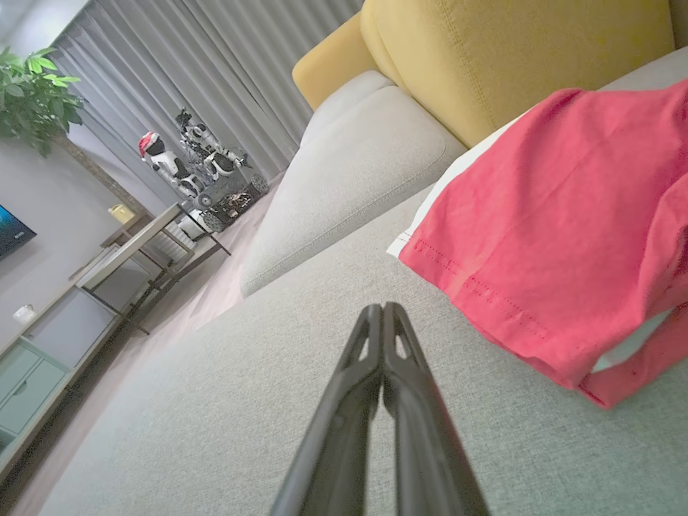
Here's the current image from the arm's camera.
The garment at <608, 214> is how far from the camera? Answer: 0.16 m.
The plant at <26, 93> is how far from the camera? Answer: 2.93 m.
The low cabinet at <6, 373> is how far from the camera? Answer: 1.88 m.
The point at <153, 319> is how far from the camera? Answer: 2.52 m.
